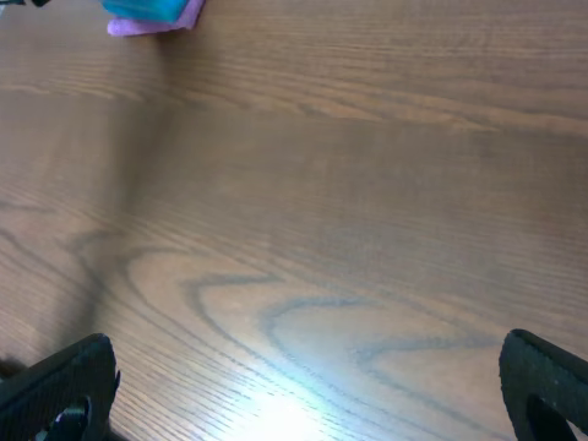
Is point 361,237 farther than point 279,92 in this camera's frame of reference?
No

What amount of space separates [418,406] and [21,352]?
1.574ft

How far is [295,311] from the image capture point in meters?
0.373

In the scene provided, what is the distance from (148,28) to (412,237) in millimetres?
487

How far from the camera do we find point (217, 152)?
0.469 meters

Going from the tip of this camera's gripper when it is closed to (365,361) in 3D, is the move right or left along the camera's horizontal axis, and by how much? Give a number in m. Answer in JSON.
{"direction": "right", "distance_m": 0.059}

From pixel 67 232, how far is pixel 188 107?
23.1cm

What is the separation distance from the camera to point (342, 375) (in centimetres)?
33.9

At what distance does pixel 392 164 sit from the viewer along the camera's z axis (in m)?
0.379

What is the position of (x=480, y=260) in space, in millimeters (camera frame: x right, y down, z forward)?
(153, 33, 323)

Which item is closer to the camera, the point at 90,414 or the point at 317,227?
the point at 90,414

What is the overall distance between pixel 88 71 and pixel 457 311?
0.628 metres

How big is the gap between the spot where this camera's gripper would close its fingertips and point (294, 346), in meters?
0.280

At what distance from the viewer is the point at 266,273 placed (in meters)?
0.396

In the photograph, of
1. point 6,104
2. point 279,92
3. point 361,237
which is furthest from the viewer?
point 6,104

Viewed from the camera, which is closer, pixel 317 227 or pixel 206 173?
pixel 317 227

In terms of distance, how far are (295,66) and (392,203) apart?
21.0 cm

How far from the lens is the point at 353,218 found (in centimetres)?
37.8

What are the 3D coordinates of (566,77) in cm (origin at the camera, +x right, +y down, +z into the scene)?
(23.8, -12.4, 33.9)

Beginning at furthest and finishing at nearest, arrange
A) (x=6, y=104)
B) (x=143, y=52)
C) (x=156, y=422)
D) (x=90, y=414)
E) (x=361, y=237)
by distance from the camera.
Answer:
(x=6, y=104) → (x=143, y=52) → (x=156, y=422) → (x=361, y=237) → (x=90, y=414)

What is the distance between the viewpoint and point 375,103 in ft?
1.333

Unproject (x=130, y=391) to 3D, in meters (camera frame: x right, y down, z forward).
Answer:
(-0.172, 0.180, 0.419)

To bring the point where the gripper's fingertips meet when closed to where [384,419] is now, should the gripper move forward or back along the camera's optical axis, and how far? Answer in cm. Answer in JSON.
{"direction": "forward", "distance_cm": 22.1}

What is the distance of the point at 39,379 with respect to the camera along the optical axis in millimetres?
74

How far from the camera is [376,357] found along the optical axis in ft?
1.090

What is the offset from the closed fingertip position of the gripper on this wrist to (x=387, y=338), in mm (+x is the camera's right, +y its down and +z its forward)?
(78, 65, 238)

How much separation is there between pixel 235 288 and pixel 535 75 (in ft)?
1.131
